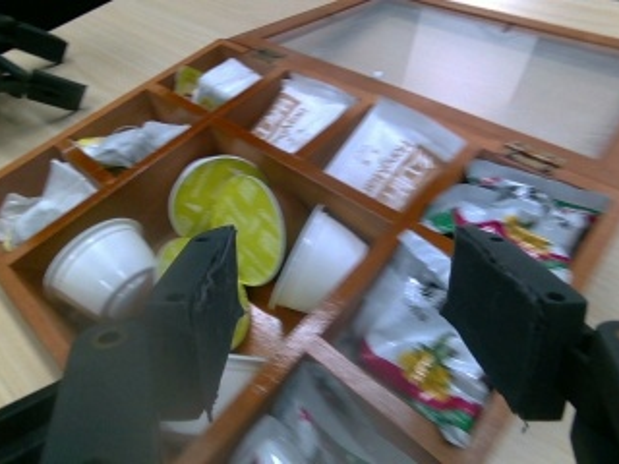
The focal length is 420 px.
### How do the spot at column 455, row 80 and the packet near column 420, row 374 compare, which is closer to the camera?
the packet near column 420, row 374

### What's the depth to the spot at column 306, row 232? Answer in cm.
17.6 centimetres

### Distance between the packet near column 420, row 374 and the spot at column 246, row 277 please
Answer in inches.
3.6 inches

